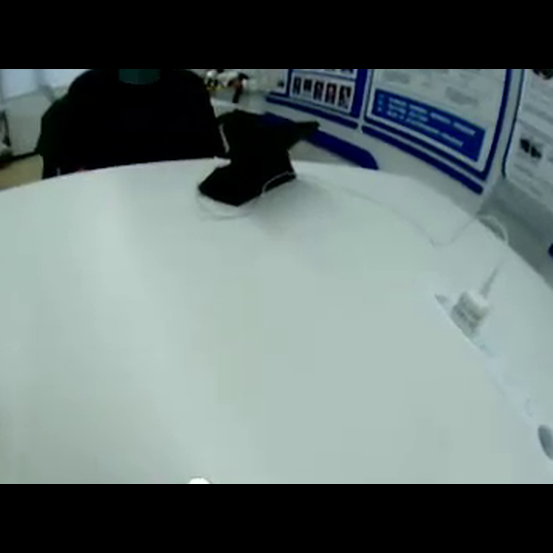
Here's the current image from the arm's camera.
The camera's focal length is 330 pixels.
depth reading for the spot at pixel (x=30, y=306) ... 22cm
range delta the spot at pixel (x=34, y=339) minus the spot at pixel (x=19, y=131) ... -279cm
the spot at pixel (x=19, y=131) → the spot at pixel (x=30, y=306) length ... 453cm
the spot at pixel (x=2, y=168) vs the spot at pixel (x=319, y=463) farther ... The spot at pixel (x=2, y=168)
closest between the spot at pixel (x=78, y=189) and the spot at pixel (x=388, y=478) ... The spot at pixel (x=388, y=478)
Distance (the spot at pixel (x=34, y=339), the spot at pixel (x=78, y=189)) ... 34cm
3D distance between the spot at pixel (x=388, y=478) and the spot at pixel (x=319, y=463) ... 5cm
